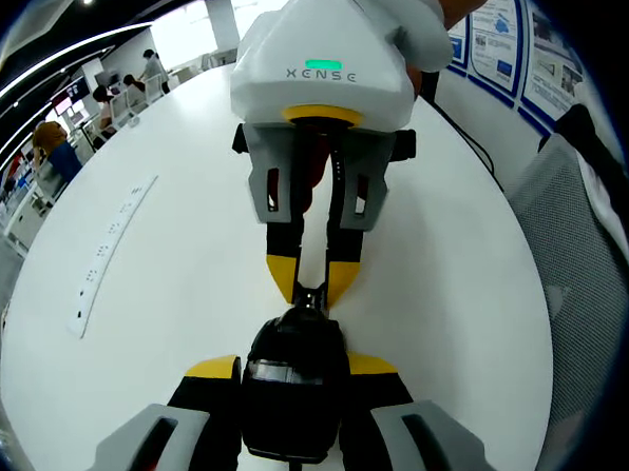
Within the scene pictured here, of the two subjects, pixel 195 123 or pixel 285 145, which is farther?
pixel 195 123

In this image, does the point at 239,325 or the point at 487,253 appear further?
the point at 487,253

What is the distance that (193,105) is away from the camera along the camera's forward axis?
55.4cm

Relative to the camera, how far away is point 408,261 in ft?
0.642

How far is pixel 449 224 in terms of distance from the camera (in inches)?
8.64

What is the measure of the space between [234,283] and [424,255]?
0.180 m

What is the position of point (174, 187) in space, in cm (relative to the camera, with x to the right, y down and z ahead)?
(-20.8, -7.6, 28.7)

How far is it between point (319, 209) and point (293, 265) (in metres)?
0.102

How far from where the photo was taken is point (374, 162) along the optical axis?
0.125 metres

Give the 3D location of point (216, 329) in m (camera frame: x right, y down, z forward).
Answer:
(-0.081, 0.079, 0.165)

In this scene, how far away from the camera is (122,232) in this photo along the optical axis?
0.241m

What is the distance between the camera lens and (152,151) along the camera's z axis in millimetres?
387

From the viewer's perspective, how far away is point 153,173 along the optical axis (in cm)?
32.4

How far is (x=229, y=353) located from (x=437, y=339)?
170 millimetres

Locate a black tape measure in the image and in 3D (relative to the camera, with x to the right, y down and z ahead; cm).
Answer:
[292,387], at (-0.7, 5.5, 6.9)

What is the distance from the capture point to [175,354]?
14.9 cm

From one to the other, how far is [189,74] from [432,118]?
5.697 m

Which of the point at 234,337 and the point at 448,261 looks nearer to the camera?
the point at 234,337
